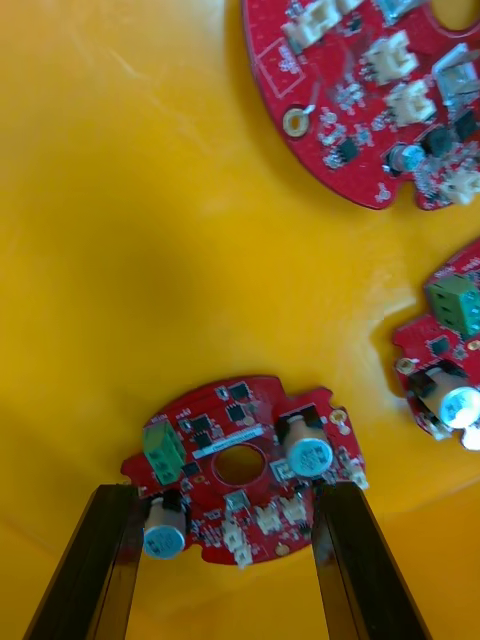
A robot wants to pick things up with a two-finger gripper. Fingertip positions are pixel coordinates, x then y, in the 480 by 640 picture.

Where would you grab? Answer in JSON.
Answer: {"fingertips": [[228, 497], [248, 578]]}

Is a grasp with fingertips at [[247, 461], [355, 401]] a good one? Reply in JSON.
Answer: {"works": true}

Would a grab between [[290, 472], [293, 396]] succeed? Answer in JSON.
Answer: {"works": true}

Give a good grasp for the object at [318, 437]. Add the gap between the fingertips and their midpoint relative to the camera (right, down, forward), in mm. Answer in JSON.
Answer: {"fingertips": [[252, 450], [351, 420]], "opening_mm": 38, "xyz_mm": [26, 46, 144]}

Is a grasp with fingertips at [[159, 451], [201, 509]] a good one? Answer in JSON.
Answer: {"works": false, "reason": "finger_hits_object"}

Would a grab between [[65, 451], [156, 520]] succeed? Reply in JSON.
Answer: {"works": false, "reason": "misses"}

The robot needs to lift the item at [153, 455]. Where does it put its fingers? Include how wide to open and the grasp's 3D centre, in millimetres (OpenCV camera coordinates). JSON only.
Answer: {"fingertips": [[131, 462], [205, 429]], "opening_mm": 31, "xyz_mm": [-23, 50, 143]}

